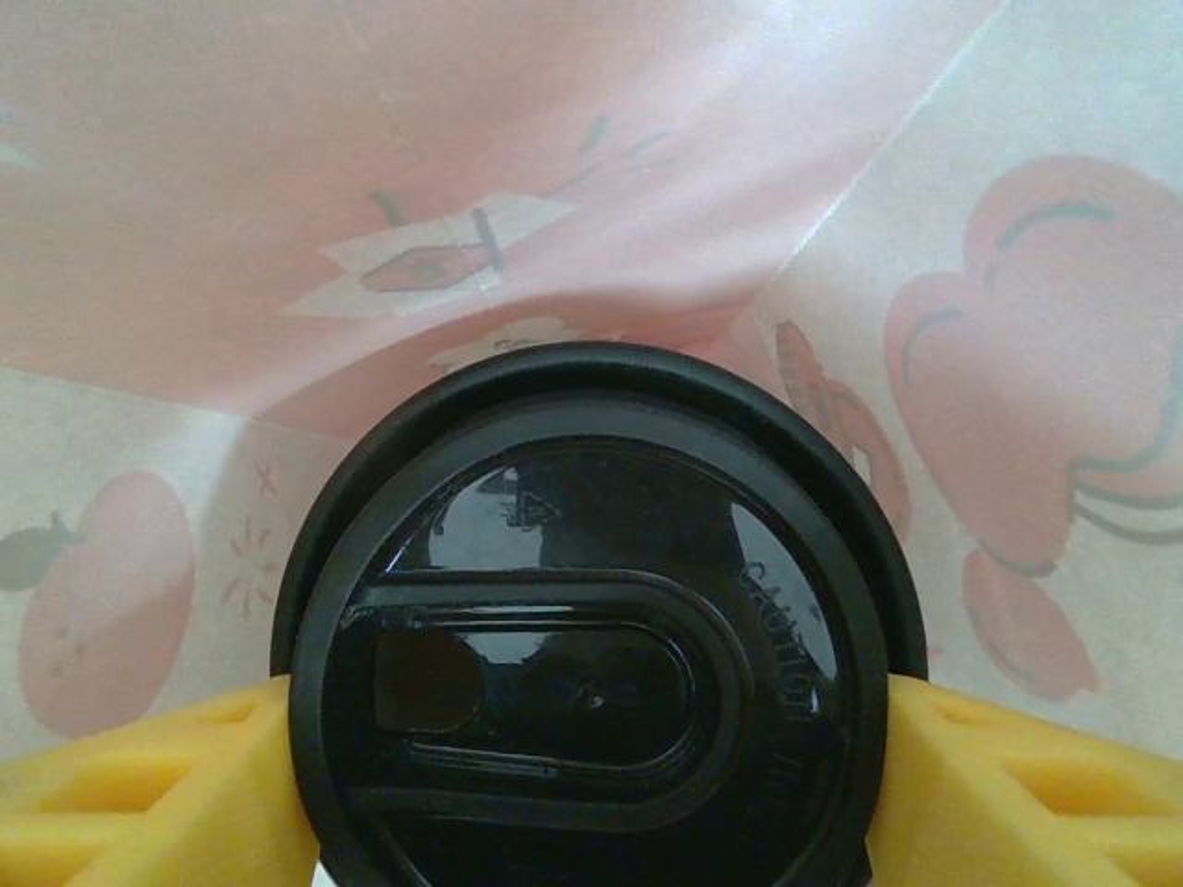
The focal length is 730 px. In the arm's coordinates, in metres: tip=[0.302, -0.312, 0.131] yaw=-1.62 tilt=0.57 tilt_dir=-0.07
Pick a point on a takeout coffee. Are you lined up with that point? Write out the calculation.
Takeout coffee: pixel (592, 649)
Spot straight below the gripper: (591, 714)
Error right in the picture ≈ 0.001 m
Error up in the picture ≈ 0.009 m
Picture right, in the arm's axes = (cos(yaw), sin(yaw)) = (cos(-1.62), sin(-1.62)) = (-0.049, -0.999)
Picture up, in the arm's axes = (-sin(yaw), cos(yaw)) = (0.999, -0.049)
Move = error right × picture right + error up × picture up = 0.001 × (-0.049, -0.999) + 0.009 × (0.999, -0.049) = (0.009, -0.001) m
Target = tip + move = (0.302, -0.312) + (0.009, -0.001) = (0.311, -0.313) m
Length of the move = √(0.009² + (-0.001)²) = 0.009 m
Lined up (within 0.02 m)? 0.009 < 0.02, so yes
